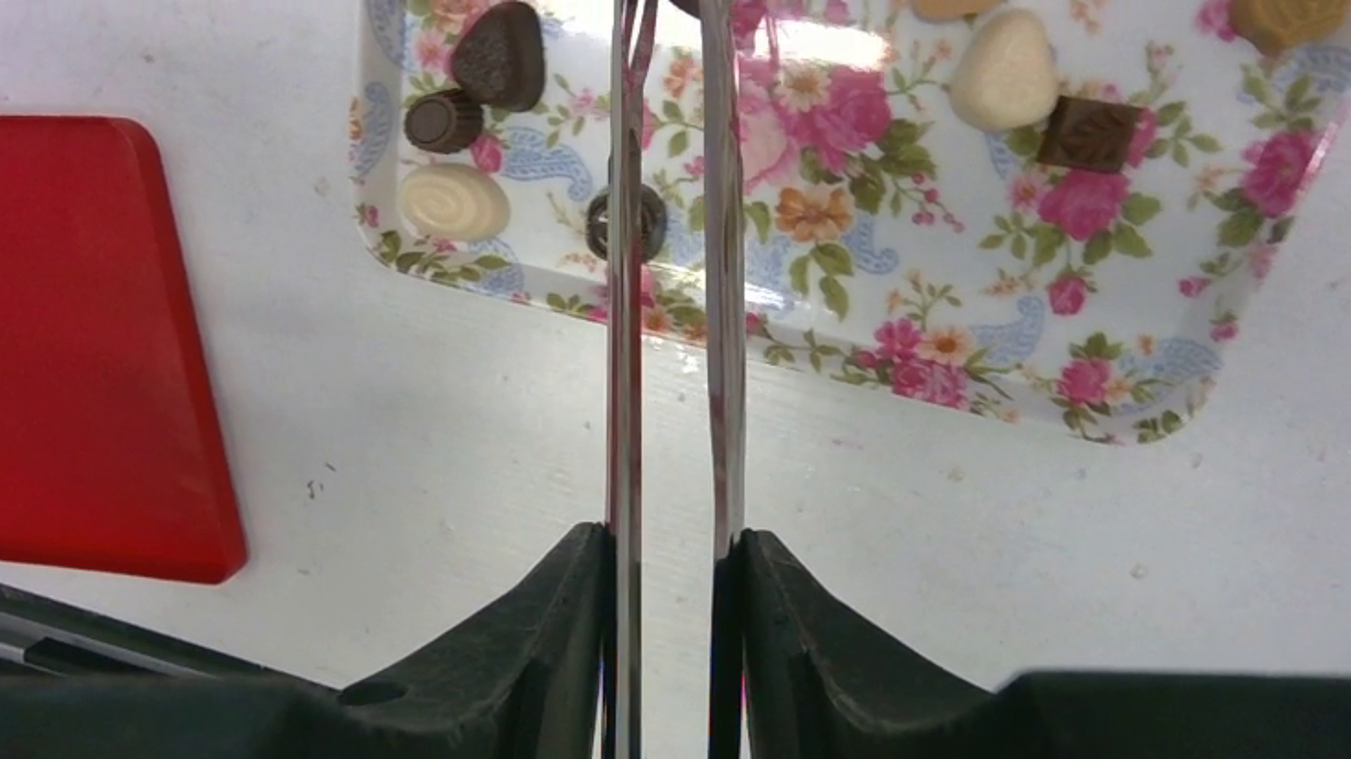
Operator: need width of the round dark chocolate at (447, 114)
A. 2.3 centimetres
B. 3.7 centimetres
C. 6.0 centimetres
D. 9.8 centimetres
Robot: A.
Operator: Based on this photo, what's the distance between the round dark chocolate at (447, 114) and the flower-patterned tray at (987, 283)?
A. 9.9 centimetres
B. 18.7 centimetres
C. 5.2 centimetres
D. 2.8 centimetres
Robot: B.
